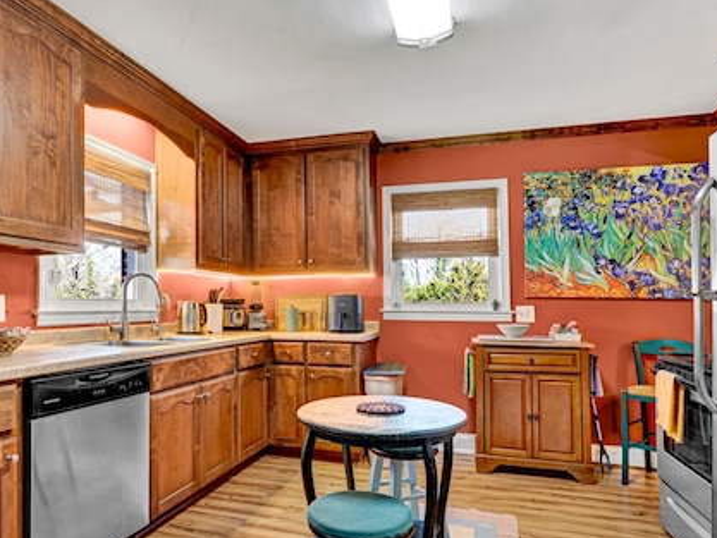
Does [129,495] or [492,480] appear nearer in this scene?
[129,495]

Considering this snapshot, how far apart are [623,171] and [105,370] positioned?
12.5 feet

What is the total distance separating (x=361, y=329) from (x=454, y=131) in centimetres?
172

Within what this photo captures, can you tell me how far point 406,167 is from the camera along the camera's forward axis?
4.62 meters

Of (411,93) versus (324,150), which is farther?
(324,150)

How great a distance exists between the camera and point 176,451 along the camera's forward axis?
2781 mm

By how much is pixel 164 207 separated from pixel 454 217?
2305 millimetres

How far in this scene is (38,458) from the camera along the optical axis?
6.09 feet

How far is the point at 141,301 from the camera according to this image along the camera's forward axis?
3.57 meters

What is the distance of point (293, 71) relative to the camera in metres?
3.09

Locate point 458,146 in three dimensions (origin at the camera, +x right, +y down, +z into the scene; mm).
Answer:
(791, -993, 4523)

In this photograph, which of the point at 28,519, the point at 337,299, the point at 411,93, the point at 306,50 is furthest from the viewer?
the point at 337,299

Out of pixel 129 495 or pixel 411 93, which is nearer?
pixel 129 495

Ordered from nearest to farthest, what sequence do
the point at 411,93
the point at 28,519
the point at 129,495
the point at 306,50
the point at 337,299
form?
the point at 28,519 → the point at 129,495 → the point at 306,50 → the point at 411,93 → the point at 337,299

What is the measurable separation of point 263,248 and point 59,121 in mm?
2264

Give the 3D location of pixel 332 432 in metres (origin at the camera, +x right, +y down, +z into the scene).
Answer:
(-0.09, 0.57, 1.85)

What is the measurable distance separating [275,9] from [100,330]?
201 cm

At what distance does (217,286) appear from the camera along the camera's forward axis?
449 cm

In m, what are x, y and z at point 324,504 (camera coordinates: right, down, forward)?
(-0.12, 0.76, 1.71)

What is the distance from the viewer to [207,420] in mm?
3111

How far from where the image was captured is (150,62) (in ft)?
9.47

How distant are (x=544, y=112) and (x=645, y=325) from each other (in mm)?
1714

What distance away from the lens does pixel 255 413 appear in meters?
3.78
